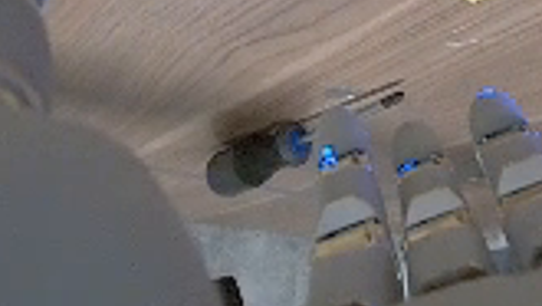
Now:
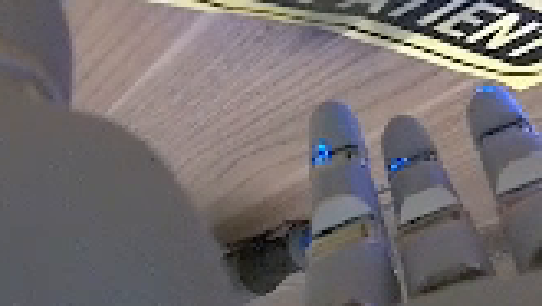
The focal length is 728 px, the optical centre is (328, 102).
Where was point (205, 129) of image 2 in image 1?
[203, 17]
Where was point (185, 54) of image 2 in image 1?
out of view
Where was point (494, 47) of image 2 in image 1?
out of view
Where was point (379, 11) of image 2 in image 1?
out of view
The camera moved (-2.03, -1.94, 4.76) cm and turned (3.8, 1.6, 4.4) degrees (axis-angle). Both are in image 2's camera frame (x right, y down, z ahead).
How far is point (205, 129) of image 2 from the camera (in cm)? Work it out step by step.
In image 1: (203, 17)
Lens distortion: small, but non-square pixels can throw off triangulation
Estimated depth: about 29.9 cm
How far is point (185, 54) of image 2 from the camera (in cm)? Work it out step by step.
In image 1: out of view, so can't triangulate
Estimated depth: about 23.5 cm
